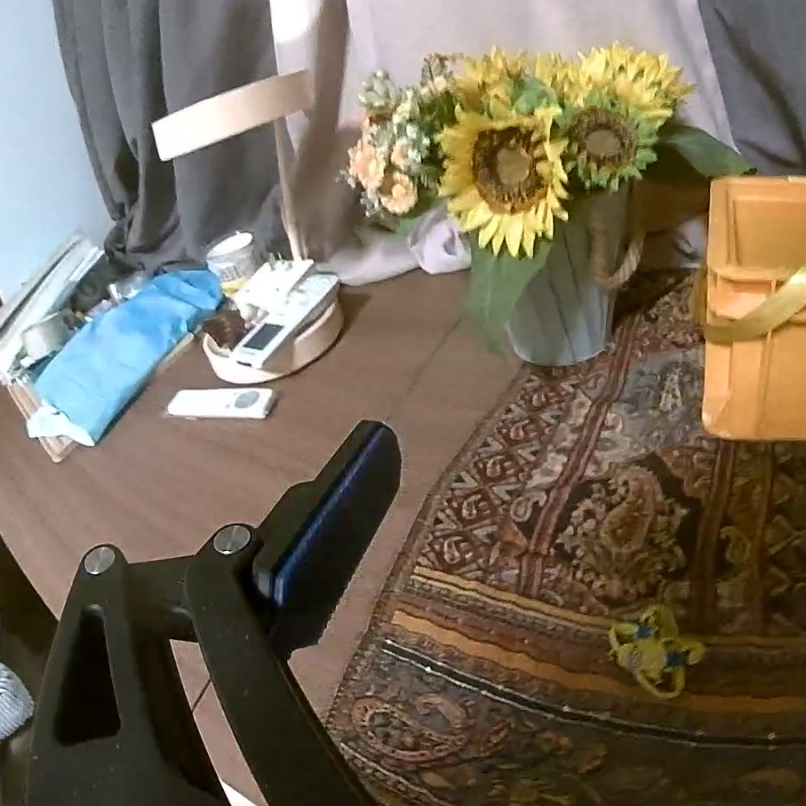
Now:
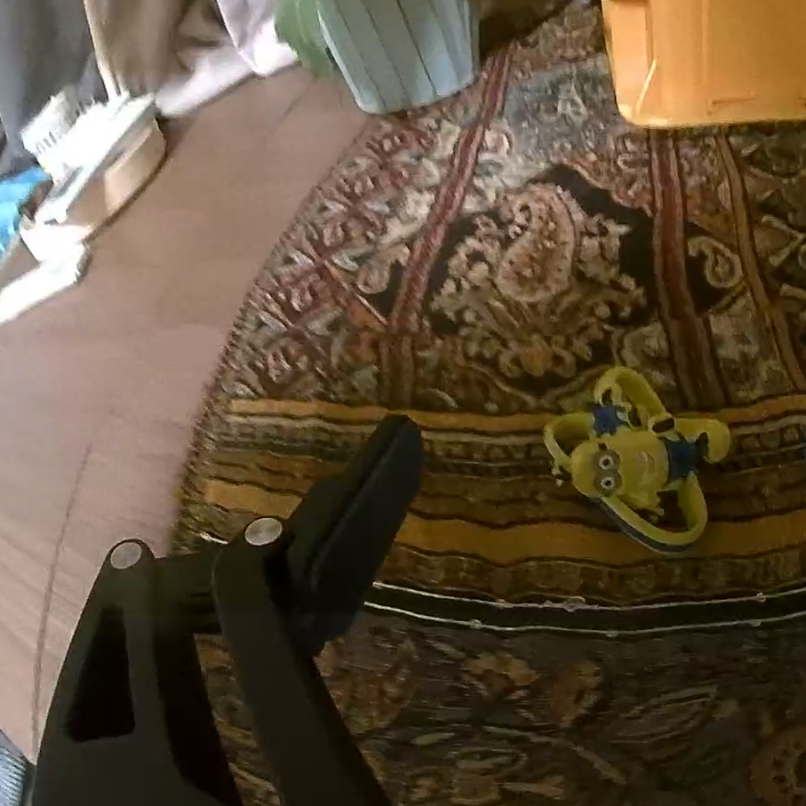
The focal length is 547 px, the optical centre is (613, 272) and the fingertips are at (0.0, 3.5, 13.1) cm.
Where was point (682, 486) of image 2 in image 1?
[674, 670]
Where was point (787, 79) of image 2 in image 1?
out of view
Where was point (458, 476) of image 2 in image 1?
[556, 642]
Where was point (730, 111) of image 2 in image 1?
[777, 431]
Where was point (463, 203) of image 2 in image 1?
[585, 470]
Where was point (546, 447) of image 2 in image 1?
[609, 638]
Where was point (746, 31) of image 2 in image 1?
[796, 379]
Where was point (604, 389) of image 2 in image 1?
[646, 615]
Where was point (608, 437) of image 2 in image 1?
[641, 641]
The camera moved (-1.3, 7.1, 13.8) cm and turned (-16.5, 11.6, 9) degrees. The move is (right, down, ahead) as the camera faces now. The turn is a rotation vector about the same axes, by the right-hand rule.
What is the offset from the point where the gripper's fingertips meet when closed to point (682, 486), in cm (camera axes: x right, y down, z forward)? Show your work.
In image 1: (674, 670)
Lens distortion: too large to triangulate
Depth by eye ≈ 14.0 cm
Right of the camera ≈ 1.9 cm
Down from the camera ≈ 5.8 cm
Offset = (right, down, depth) - fingertips = (1.9, 5.8, 14.0) - (0.0, 3.5, 13.1) = (1.9, 2.3, 0.9) cm
If I closed now, would that point be between the fingertips? no
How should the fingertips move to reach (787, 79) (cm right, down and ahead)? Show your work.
In image 1: out of view, so can't triangulate
Depth by eye ≈ 26.7 cm
Right of the camera ≈ 9.2 cm
Down from the camera ≈ -10.2 cm
Offset = (right, down, depth) - fingertips = (9.2, -10.2, 26.7) - (0.0, 3.5, 13.1) = (9.2, -13.7, 13.6) cm
If I closed now, would that point be between the fingertips? no
